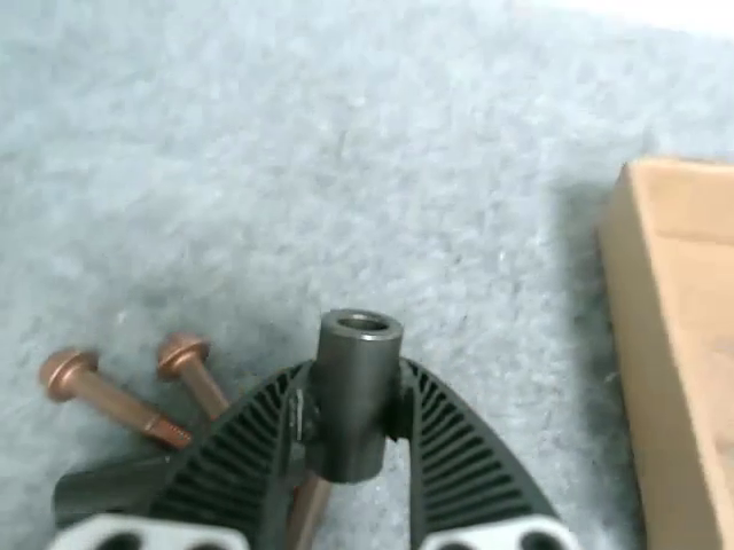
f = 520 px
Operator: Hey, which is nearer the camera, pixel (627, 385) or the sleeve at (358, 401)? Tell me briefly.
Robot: The sleeve at (358, 401), I think.
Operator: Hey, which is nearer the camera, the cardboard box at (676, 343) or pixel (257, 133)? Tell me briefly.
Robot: The cardboard box at (676, 343), I think.
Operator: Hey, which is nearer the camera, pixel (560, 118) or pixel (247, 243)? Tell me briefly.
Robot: Pixel (247, 243), I think.
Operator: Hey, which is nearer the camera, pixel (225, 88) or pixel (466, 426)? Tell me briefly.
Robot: Pixel (466, 426), I think.
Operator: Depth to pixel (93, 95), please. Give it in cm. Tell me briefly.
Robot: It's about 28.5 cm away.
